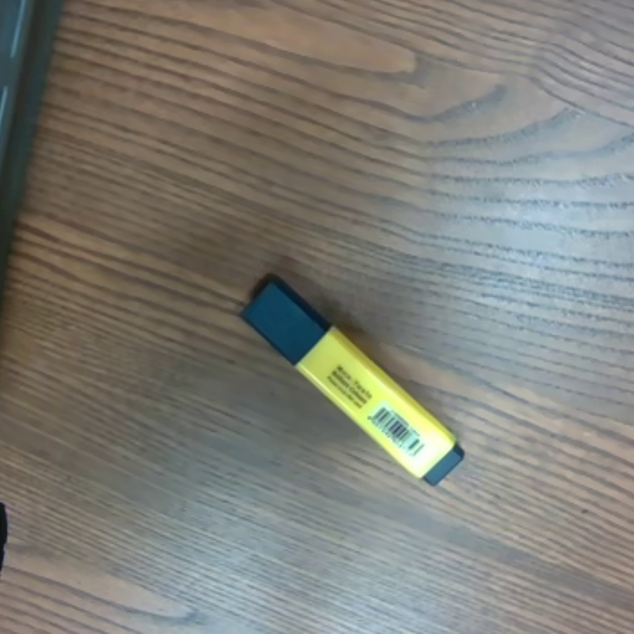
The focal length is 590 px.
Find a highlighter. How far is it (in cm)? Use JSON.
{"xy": [285, 319], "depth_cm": 25.1}
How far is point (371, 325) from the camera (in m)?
0.265
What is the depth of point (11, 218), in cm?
26.7
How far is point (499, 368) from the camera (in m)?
0.262
